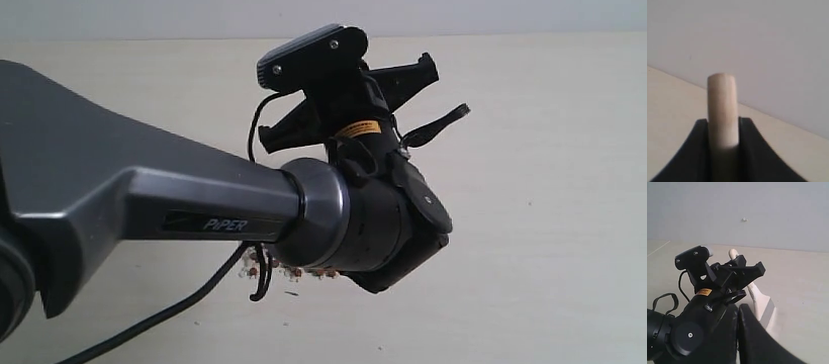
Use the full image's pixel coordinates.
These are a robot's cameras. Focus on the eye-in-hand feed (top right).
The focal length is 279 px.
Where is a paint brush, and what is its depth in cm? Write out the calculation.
Position in the image: (722, 102)
Opposite edges: (709, 144), (738, 143)
Apparent size = √((738 − 709)² + (144 − 143)²) = 29 px
Real size ≈ 1.0 cm
Distance from the camera = focal length × real size ÷ apparent size = 279 × 1.0 ÷ 29 = 9.6 cm
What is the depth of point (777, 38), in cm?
41.4
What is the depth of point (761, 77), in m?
0.443
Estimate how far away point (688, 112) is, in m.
0.399
